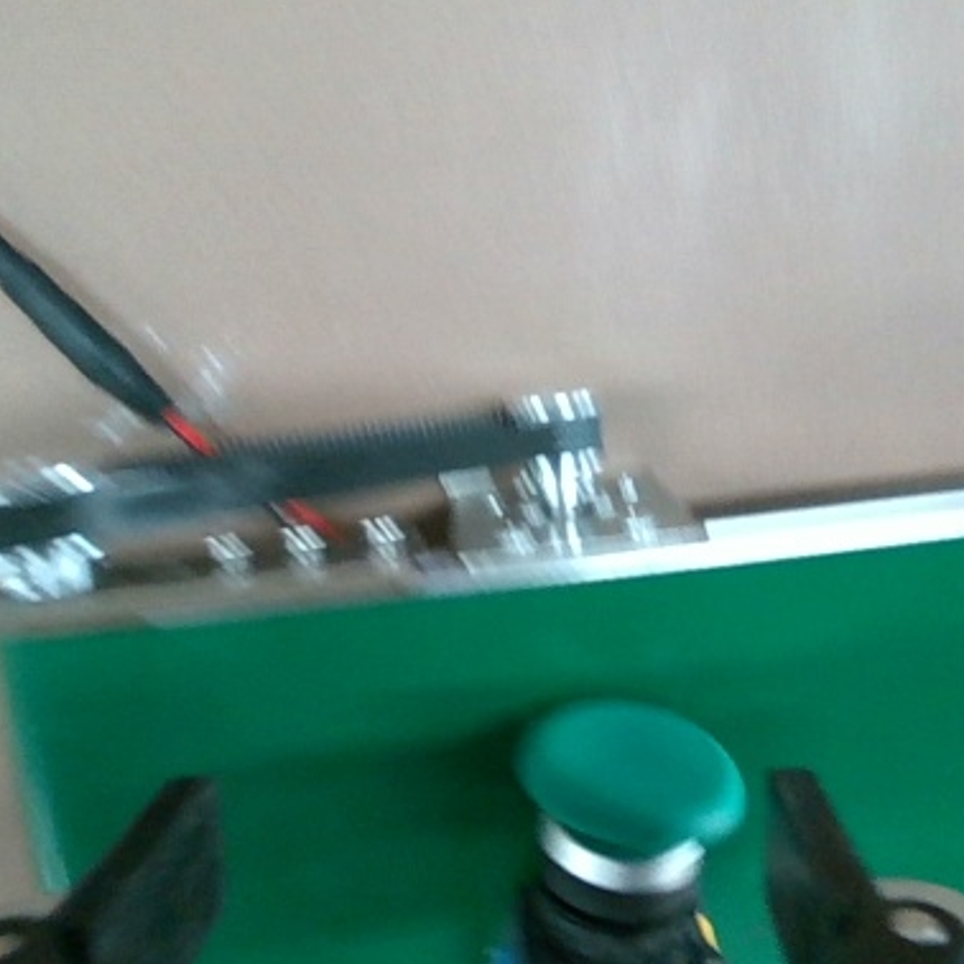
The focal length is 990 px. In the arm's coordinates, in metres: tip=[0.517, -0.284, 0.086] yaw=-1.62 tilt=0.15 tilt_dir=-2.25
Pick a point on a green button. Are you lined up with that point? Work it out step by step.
Green button: pixel (628, 774)
Spot straight below the gripper: (489, 732)
Error right in the picture: about 0.024 m
Error up in the picture: about -0.005 m
Picture right, in the arm's axes = (cos(yaw), sin(yaw)) = (cos(-1.62), sin(-1.62)) = (-0.049, -0.999)
Picture up, in the arm's axes = (-sin(yaw), cos(yaw)) = (0.999, -0.049)
Move = error right * picture right + error up * picture up = 0.024 * (-0.049, -0.999) + (-0.005) * (0.999, -0.049) = (-0.006, -0.024) m
Goal = tip + move = (0.517, -0.284) + (-0.006, -0.024) = (0.511, -0.308) m
Distance to move = sqrt((-0.006)^2 + (-0.024)^2) = 0.025 m
Lined up (within 0.02 m)? 0.025 >= 0.02, so no
